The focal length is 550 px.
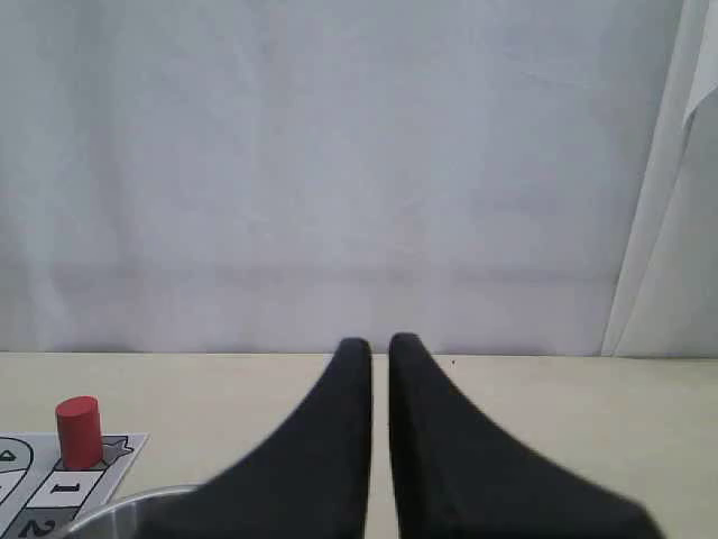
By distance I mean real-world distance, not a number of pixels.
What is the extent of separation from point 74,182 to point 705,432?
74.6 cm

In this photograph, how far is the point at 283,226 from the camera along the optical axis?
2.237ft

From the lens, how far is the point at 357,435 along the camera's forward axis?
7.8cm

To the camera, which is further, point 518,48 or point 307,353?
point 307,353

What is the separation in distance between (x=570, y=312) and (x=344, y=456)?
71.0cm

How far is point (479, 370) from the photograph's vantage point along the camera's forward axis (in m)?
0.70

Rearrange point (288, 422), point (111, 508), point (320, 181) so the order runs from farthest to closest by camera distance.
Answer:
point (320, 181), point (111, 508), point (288, 422)

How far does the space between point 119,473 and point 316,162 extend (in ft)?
1.24

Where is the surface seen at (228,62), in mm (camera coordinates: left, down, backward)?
(144, -206, -620)

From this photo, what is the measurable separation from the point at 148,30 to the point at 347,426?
2.076 feet

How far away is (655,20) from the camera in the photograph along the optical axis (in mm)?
612

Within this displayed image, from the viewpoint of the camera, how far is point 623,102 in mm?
640

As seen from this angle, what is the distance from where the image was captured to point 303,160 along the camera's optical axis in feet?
2.15

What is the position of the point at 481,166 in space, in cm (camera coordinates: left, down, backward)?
(-14.8, -9.6, -66.2)

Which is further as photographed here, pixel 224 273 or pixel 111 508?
pixel 224 273

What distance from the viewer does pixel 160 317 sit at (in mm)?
717

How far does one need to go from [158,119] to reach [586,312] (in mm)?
579

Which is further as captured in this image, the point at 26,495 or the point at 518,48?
the point at 518,48

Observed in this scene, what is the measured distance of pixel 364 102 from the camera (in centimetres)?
63.6

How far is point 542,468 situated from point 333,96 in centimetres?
60.4

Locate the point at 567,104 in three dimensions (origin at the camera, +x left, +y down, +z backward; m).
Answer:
(-0.241, -0.164, -0.641)

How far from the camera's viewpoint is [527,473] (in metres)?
0.06

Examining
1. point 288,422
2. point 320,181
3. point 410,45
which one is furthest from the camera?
point 320,181
